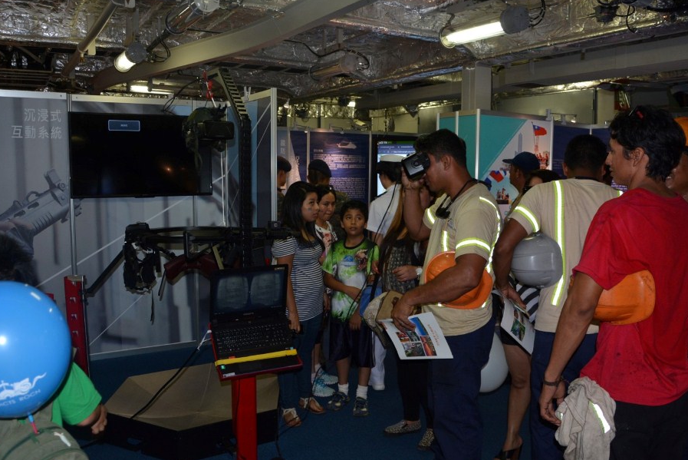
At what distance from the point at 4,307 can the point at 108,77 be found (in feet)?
24.5

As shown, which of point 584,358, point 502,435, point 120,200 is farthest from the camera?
point 120,200

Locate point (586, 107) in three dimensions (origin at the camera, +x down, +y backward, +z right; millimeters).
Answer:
(-2222, -10344, 4389)

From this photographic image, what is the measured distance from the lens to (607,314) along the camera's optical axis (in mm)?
1643

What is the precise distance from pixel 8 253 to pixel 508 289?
2.10 metres

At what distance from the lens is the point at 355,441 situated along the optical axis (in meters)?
3.49

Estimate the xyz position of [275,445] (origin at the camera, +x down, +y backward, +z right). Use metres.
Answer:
(1.27, -3.38, -0.40)

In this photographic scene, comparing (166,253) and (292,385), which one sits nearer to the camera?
(166,253)

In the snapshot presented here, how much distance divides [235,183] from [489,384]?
107 inches

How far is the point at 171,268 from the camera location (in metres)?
3.00

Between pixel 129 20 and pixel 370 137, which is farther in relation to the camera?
pixel 370 137

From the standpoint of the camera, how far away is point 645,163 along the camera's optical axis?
1.70 metres

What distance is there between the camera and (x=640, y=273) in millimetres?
1615

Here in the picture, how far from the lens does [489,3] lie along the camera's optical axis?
15.8 ft

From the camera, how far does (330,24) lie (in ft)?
16.5

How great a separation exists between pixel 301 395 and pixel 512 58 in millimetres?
4100

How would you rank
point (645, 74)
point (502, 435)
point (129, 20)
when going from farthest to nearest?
point (645, 74), point (129, 20), point (502, 435)

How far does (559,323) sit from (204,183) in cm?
387

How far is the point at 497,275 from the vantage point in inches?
98.3

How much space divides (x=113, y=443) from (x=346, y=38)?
5242 millimetres

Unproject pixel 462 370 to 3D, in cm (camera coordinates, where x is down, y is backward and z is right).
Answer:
(59, -241, 50)

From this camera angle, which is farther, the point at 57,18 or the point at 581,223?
the point at 57,18

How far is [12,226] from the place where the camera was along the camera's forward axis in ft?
14.8
